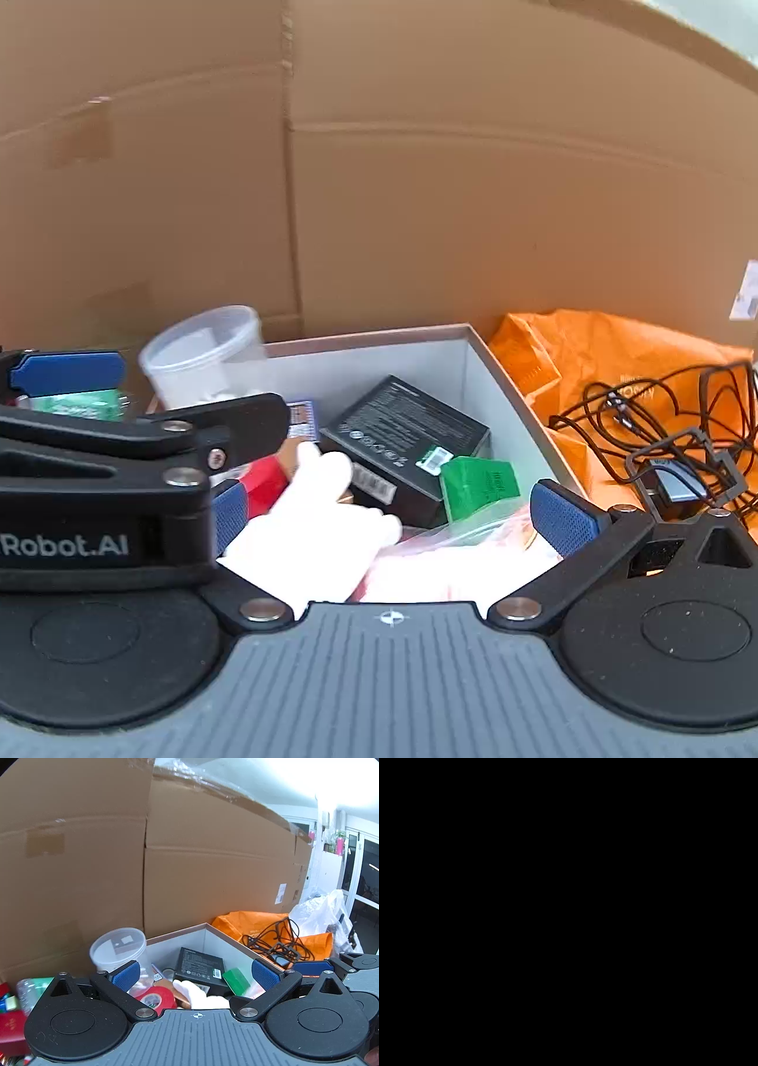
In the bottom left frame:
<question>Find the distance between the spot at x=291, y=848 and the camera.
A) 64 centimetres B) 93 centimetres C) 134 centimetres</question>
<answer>A)</answer>
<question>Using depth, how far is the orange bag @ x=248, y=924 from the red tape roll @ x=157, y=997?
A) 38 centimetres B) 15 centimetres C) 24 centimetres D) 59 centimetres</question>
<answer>A)</answer>
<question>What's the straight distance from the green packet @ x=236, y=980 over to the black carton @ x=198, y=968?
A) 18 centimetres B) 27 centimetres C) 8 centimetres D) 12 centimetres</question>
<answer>C)</answer>
